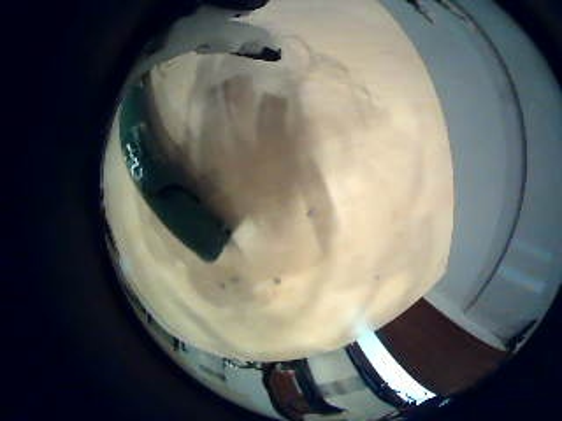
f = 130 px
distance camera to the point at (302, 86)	83 mm.
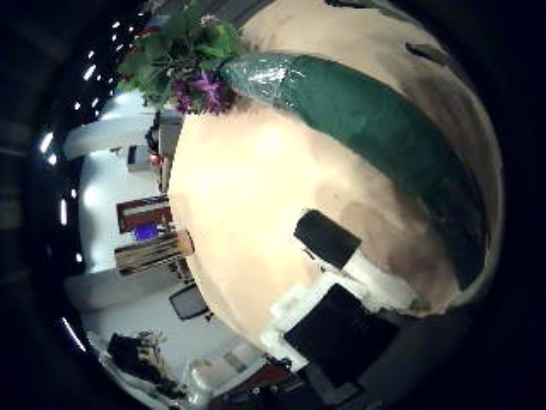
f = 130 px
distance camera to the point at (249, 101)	137 mm.
